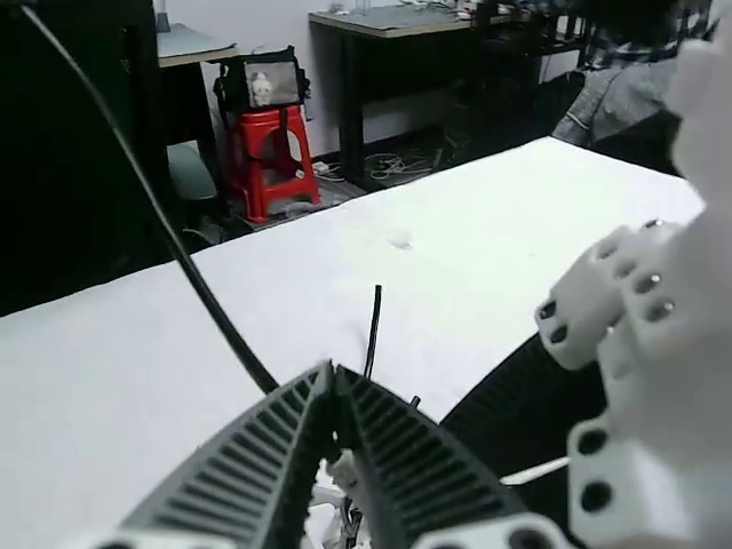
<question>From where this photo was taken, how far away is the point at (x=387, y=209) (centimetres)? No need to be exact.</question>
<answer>60</answer>
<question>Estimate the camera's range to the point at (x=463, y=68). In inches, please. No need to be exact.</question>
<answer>98</answer>
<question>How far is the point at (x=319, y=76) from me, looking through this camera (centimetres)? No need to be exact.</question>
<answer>228</answer>
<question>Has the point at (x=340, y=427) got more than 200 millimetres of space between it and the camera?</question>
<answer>nope</answer>
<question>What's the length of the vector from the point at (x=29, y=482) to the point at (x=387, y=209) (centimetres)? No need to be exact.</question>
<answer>42</answer>
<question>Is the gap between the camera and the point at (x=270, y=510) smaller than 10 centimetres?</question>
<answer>yep</answer>
